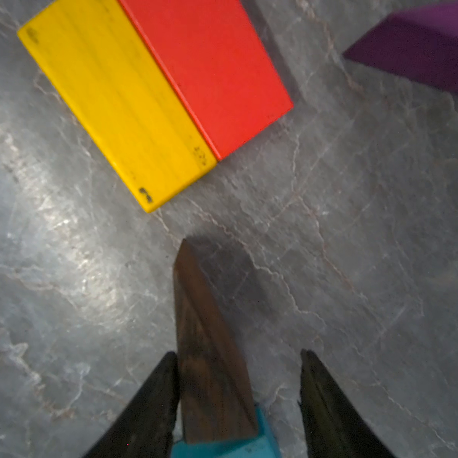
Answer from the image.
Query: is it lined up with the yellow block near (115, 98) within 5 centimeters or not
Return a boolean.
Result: false
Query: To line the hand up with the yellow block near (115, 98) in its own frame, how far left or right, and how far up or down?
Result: Move 3.7 centimeters to the left and 8.5 centimeters up.
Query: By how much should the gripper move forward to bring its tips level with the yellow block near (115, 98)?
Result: About 2.2 centimeters along the axis.
